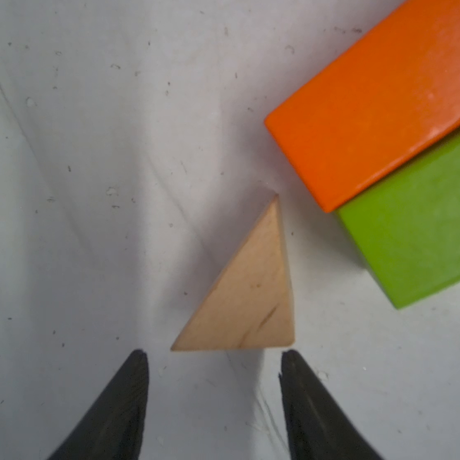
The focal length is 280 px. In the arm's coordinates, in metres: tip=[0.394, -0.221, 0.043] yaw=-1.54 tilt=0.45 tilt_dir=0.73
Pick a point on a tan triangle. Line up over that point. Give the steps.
Tan triangle: at (242, 316)
Going straight down, the gripper lands at: (233, 329)
Gap right in the image ≈ 0.010 m
Gap up in the image ≈ 0.022 m
Image right, in the arm's axes = (cos(yaw), sin(yaw)) = (cos(-1.54), sin(-1.54)) = (0.031, -1.000)
Image up, in the arm's axes = (-sin(yaw), cos(yaw)) = (1.000, 0.031)
Move = gap right × image right + gap up × image up = 0.010 × (0.031, -1.000) + 0.022 × (1.000, 0.031) = (0.022, -0.009) m
Target = tip + move = (0.394, -0.221) + (0.022, -0.009) = (0.416, -0.230) m
Distance to move = √(0.022² + (-0.009)²) = 0.024 m
Lined up before moving (within 0.02 m)? 0.024 ≥ 0.02, so no
